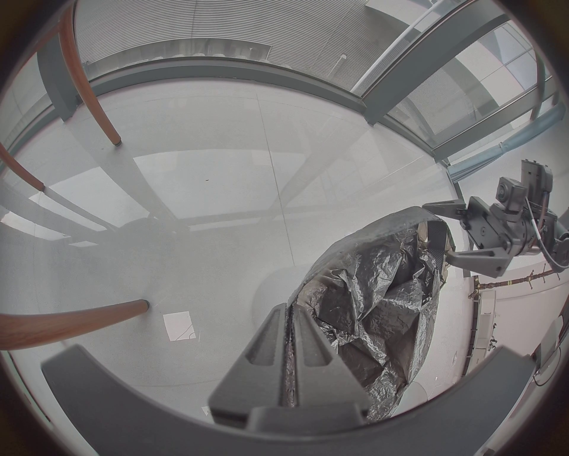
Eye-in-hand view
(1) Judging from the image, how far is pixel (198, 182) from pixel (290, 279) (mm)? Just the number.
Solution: 313
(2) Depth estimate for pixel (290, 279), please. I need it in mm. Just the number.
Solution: 351
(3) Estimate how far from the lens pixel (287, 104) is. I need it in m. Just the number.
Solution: 0.508
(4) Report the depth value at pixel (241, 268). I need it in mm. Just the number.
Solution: 318
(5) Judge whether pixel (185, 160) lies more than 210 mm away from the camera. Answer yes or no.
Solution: yes
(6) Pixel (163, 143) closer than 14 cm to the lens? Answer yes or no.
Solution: no
